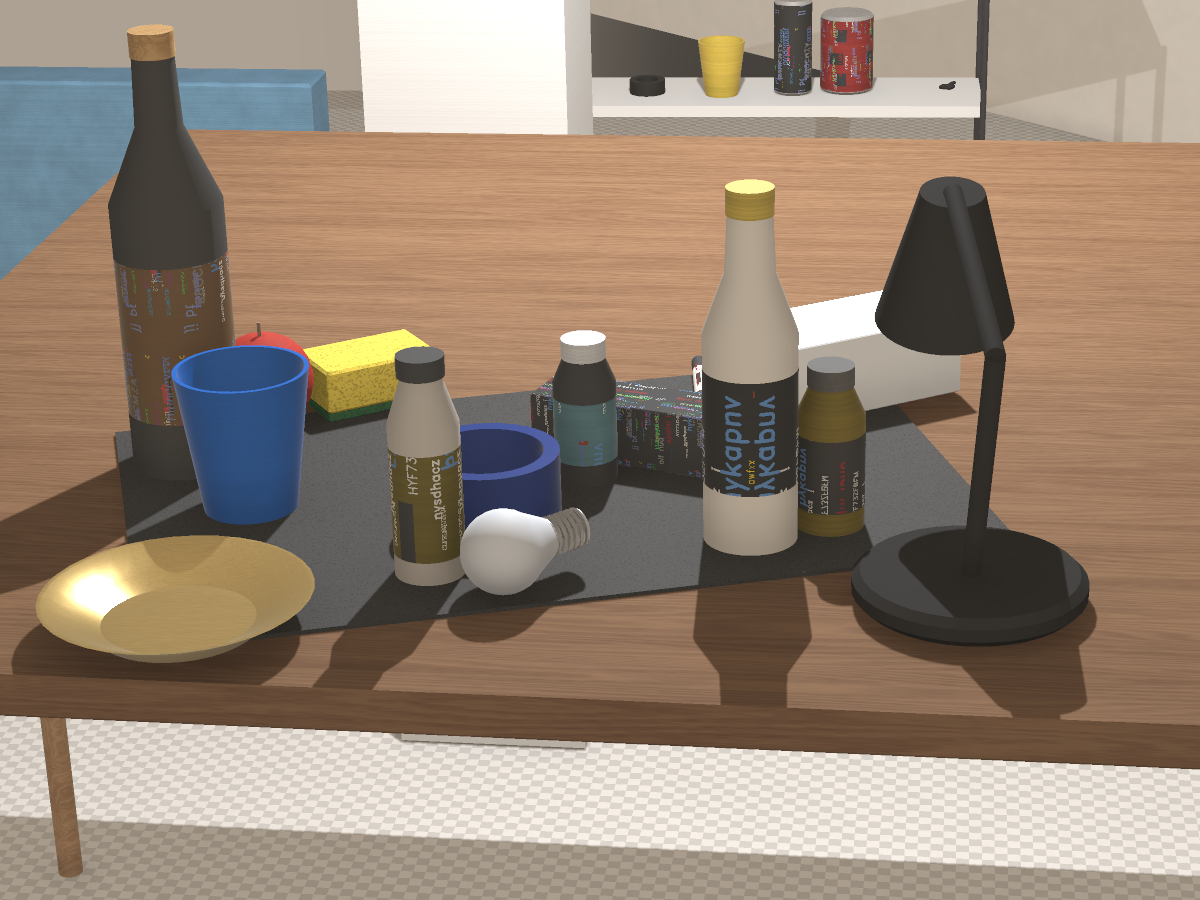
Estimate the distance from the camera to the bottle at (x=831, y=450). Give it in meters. Close to 1.61 meters.
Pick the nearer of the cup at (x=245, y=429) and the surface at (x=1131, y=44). The cup at (x=245, y=429), by the look of it.
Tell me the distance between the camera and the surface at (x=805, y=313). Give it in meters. Roughly 1.86 meters.
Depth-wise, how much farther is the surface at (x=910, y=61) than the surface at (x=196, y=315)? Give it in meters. by 4.42 meters
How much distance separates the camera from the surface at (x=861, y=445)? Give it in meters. Roughly 1.62 meters.
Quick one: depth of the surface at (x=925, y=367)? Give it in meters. Close to 1.84 meters.
